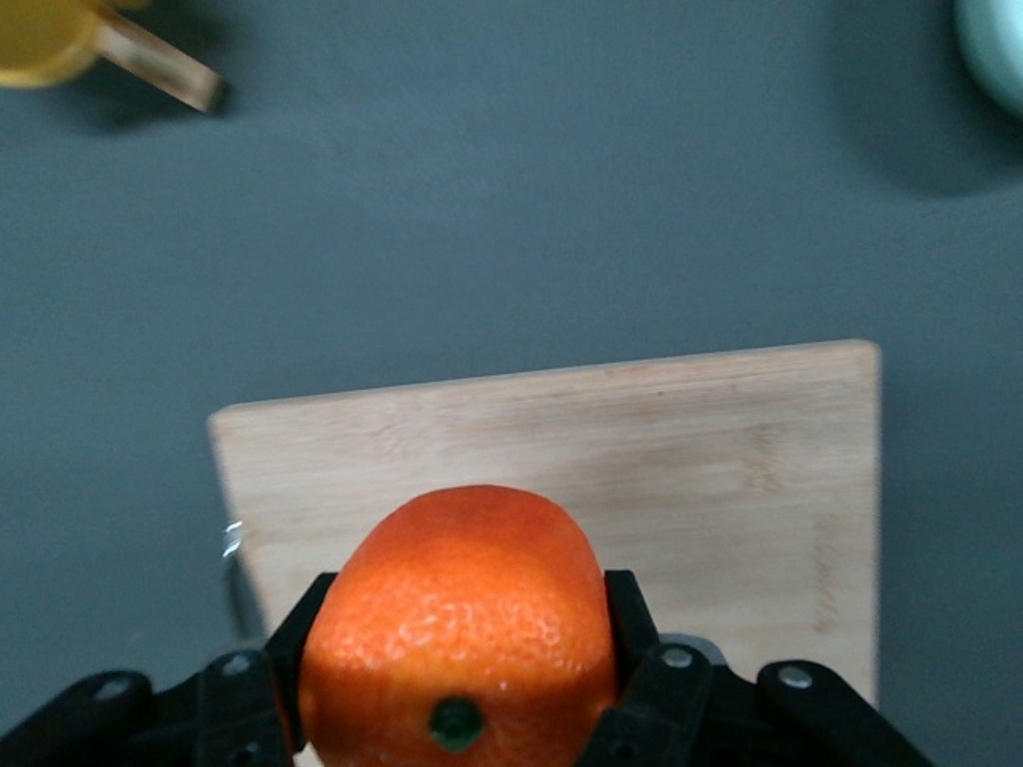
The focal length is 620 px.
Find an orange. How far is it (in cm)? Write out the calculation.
Location: (459, 647)
Edge pixels: (312, 626), (609, 626)
Size in the image = 609 - 312 = 297 px
Actual size: about 5.9 cm
Distance = focal length * actual size / size in the image = 620 * 5.9 / 297 = 12.3 cm
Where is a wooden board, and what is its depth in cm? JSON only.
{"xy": [715, 475], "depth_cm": 31.0}
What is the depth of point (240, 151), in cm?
29.8
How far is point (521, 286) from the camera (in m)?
0.307
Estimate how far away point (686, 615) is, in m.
0.328
